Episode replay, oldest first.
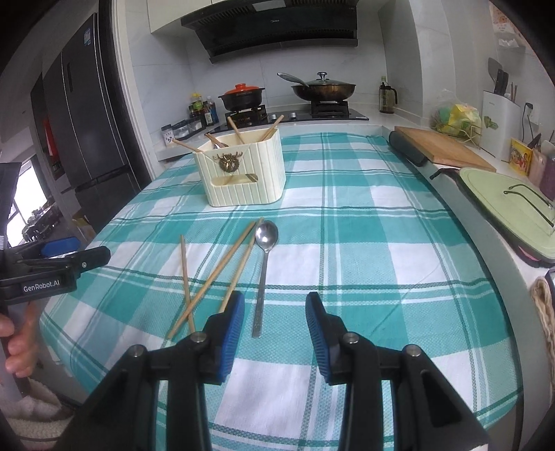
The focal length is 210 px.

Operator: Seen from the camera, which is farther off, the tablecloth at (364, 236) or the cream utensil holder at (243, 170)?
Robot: cream utensil holder
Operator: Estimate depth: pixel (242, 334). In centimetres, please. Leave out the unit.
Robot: 21.2
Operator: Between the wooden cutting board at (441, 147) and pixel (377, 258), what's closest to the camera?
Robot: pixel (377, 258)
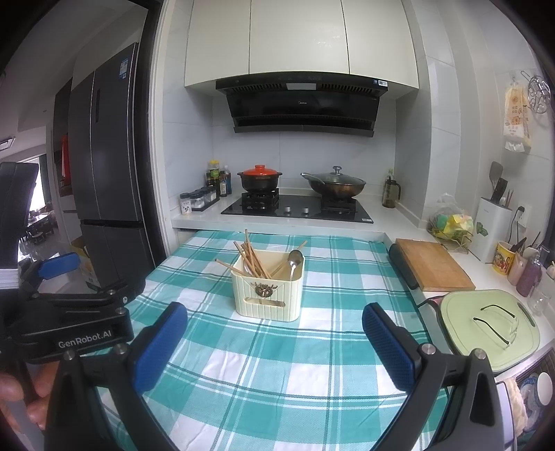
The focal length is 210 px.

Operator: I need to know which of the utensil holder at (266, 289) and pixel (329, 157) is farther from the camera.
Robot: pixel (329, 157)
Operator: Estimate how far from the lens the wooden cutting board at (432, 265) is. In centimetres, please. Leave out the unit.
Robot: 53.6
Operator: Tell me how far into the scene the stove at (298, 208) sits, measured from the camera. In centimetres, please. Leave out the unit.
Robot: 110.3
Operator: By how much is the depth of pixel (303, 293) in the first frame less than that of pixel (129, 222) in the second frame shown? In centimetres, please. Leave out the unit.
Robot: 76.1
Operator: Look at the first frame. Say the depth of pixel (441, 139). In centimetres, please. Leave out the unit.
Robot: 43.0
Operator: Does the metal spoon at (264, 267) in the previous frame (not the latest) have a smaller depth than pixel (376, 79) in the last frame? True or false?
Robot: true
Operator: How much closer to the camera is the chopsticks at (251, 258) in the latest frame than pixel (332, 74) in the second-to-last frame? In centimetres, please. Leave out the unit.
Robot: 42.0
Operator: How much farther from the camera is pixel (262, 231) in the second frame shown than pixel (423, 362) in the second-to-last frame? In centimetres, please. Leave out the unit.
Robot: 88.7
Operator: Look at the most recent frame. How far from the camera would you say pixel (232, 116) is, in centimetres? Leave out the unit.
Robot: 113.0
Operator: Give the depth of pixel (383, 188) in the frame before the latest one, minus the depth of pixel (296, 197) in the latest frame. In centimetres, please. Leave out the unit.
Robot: -92.3
